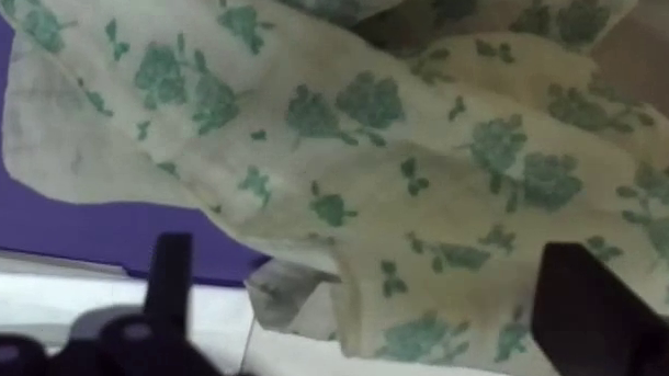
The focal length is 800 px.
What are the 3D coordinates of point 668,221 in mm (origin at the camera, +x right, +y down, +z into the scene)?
(73, 8, 191)

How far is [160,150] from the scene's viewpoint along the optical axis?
0.191 metres

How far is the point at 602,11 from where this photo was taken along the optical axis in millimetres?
220

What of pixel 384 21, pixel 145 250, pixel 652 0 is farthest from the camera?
pixel 145 250

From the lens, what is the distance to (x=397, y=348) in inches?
6.55

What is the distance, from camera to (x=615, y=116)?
208 millimetres

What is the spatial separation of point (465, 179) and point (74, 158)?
0.313 feet

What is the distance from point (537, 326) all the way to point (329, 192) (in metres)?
0.056

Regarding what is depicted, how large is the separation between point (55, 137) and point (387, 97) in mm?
83

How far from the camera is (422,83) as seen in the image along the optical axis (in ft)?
0.602

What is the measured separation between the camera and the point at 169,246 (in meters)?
0.150

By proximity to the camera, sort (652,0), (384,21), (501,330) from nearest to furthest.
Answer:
1. (501,330)
2. (384,21)
3. (652,0)

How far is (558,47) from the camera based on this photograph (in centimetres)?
21.4

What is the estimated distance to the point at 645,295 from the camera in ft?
0.629

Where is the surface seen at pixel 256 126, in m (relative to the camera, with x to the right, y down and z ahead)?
(-0.019, -0.015, 0.190)

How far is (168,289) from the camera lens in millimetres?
133

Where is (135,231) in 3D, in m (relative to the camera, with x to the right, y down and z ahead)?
(-0.067, 0.015, 0.263)

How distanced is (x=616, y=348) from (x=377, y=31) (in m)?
0.095

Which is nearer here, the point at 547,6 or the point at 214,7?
the point at 214,7

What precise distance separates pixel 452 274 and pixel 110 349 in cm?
8.6

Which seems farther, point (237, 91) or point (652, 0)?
point (652, 0)

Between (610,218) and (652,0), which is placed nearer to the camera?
(610,218)

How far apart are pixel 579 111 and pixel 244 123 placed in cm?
8.2
